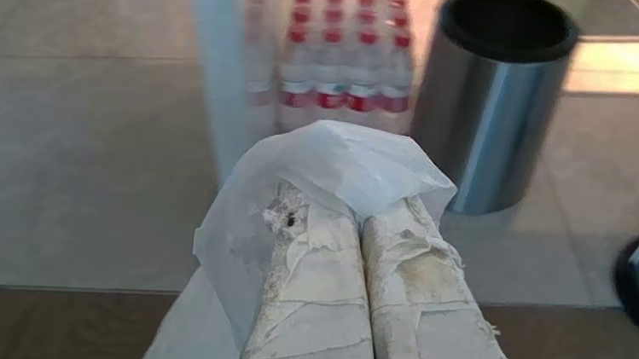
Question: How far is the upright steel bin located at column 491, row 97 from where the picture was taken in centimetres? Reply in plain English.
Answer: That's 82.6 cm.

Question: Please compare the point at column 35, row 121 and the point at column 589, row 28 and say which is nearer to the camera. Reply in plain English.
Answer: That's the point at column 35, row 121.

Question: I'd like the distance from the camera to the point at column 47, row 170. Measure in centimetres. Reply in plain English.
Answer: The point at column 47, row 170 sits about 104.2 cm away.

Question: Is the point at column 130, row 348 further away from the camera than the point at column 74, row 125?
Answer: no

